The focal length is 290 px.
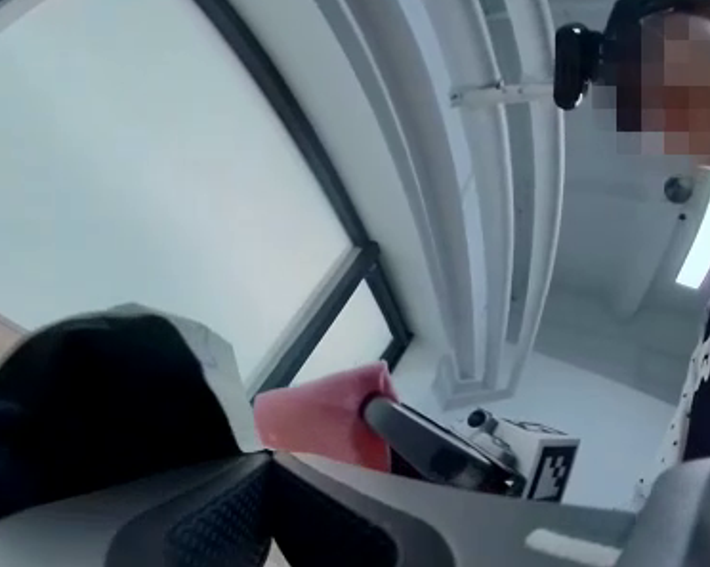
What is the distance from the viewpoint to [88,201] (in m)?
0.55

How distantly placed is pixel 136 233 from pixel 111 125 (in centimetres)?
32.6

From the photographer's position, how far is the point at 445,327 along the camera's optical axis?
1756mm

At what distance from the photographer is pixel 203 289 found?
34.67 inches

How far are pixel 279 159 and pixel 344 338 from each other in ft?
3.03

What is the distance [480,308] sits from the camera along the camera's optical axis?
5.924ft

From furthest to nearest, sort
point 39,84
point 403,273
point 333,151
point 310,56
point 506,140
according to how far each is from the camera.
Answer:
point 403,273, point 333,151, point 506,140, point 310,56, point 39,84

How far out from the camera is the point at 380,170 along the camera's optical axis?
41.80 inches

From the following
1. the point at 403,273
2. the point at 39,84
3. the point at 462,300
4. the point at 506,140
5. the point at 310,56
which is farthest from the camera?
the point at 462,300

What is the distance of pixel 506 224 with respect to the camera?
3.960 ft

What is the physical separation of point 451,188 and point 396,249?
0.36 metres

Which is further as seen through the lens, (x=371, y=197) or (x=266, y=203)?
(x=371, y=197)

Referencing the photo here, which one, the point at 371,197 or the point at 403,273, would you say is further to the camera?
the point at 403,273

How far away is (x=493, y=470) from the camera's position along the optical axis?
18.7cm

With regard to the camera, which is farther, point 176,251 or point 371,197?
point 371,197

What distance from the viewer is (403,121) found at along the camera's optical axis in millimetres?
1041

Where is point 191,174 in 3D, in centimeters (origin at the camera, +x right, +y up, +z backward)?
(-48.5, 35.5, -77.7)

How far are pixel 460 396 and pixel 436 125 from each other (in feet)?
7.30

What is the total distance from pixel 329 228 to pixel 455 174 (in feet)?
1.87

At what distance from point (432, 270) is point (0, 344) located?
149.5 cm

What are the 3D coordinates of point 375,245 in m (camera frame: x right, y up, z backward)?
(0.100, 0.186, -1.450)

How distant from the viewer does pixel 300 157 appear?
110.2cm

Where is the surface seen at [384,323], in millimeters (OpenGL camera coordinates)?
(185, -244, -1810)
